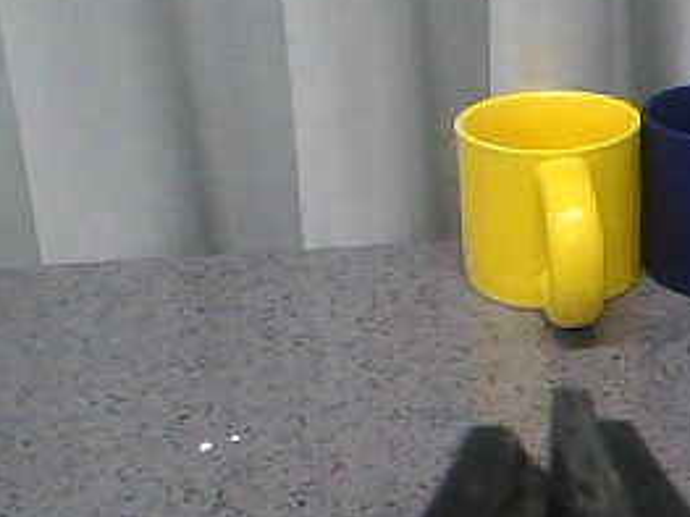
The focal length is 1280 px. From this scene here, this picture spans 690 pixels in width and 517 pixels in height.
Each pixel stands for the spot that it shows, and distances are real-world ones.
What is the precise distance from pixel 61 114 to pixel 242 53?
0.094m

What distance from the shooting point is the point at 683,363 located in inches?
21.12

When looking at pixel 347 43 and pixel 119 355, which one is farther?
pixel 347 43

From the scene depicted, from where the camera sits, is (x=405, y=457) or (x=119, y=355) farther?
(x=119, y=355)

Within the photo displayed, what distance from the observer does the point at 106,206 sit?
2.281ft

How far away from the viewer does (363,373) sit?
1.845ft

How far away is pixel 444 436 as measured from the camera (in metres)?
0.510

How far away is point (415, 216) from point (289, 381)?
15.8cm

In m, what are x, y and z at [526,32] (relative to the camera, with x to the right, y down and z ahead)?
(0.089, -0.112, 0.631)

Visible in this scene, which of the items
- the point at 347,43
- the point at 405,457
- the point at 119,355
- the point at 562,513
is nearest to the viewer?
the point at 562,513

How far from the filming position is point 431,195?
0.687 meters

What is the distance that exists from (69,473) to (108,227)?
0.206 meters

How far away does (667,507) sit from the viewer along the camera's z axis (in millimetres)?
98

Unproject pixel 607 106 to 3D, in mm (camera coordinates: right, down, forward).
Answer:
(127, -74, 613)

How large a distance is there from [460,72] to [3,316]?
0.829 ft

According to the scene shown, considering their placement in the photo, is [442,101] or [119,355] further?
[442,101]

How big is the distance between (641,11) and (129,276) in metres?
0.293

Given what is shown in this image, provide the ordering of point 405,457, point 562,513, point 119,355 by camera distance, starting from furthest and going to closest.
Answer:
point 119,355, point 405,457, point 562,513

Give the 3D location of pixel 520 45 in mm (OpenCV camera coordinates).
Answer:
(87, -106, 634)

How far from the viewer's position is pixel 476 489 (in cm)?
10.5

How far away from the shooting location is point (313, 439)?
1.706 ft

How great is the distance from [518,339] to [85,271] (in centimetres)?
24.1

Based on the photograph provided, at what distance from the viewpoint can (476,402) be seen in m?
0.529
